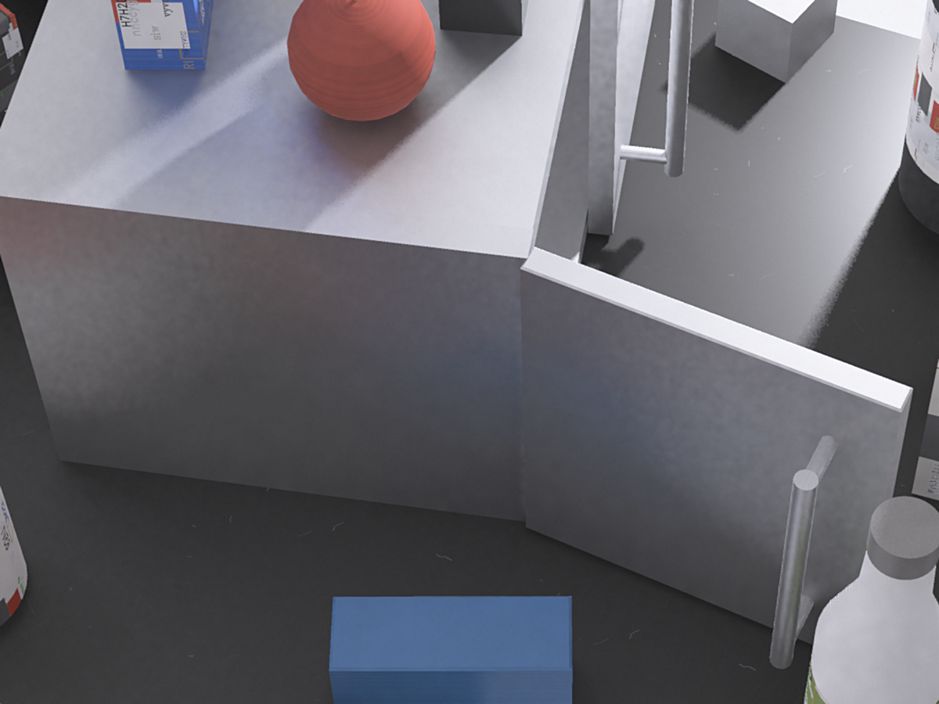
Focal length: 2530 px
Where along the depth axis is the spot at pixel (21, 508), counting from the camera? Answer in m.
1.33 m
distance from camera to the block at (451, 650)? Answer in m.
1.20 m
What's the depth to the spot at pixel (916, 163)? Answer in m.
1.40 m
